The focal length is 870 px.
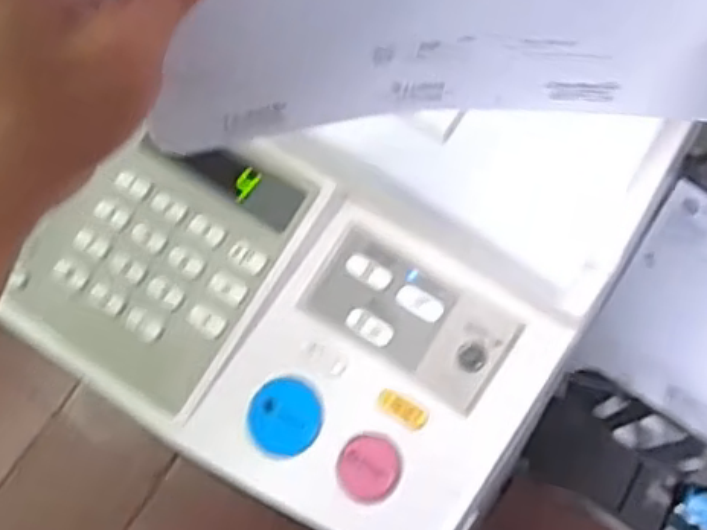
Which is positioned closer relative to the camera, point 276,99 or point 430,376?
point 276,99

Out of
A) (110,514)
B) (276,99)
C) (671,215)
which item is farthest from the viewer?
(110,514)

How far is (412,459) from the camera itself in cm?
40.7

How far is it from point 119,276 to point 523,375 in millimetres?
200

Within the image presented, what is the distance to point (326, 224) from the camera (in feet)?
1.422

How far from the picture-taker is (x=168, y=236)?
17.51 inches

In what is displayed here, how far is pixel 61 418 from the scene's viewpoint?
1427 millimetres

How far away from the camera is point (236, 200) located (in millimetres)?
447

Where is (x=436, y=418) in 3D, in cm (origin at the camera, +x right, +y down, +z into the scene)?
(3.9, 6.7, 40.9)

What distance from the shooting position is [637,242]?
0.797 meters

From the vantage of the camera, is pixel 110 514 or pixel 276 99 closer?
pixel 276 99

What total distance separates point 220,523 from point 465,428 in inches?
42.38

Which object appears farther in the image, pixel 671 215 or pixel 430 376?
pixel 671 215

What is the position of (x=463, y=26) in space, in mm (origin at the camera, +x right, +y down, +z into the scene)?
(43, -93, 328)

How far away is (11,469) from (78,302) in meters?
1.059

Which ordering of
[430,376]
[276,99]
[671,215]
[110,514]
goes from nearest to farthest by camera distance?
[276,99] < [430,376] < [671,215] < [110,514]

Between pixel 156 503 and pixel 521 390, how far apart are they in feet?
3.617

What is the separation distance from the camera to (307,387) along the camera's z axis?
42.4 centimetres

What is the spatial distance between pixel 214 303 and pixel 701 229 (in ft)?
1.803

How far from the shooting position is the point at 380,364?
1.379 feet

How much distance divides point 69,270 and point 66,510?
1.037 m

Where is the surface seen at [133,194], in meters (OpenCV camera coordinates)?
(-0.108, -0.038, 0.452)

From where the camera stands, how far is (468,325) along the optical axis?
415mm
